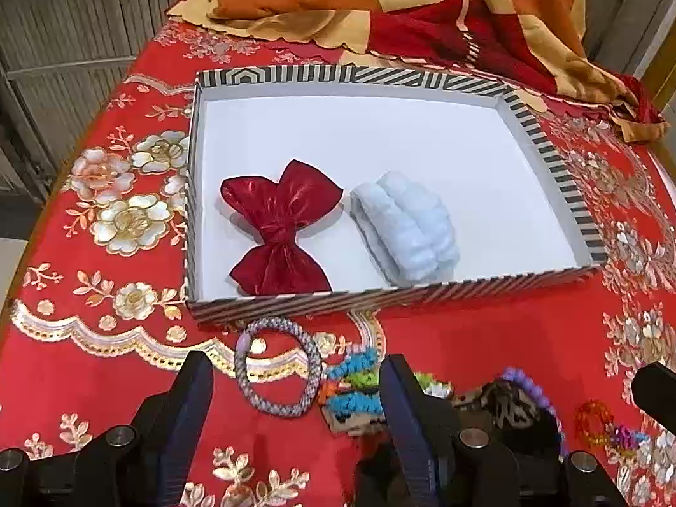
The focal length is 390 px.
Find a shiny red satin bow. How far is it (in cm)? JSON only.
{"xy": [281, 230], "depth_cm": 25.5}
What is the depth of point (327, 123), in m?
0.34
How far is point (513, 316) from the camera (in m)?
0.26
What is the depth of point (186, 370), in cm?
10.6
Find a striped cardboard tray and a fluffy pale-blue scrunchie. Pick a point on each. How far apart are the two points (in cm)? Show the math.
Striped cardboard tray: at (382, 293), depth: about 22.8 cm
Fluffy pale-blue scrunchie: at (405, 230), depth: about 24.1 cm
Difference across the image: about 4.3 cm
Depth difference = 24.1 - 22.8 = 1.3 cm
Distance = sqrt(difference across the image^2 + depth difference^2) = sqrt(4.3^2 + 1.3^2) = 4.5 cm
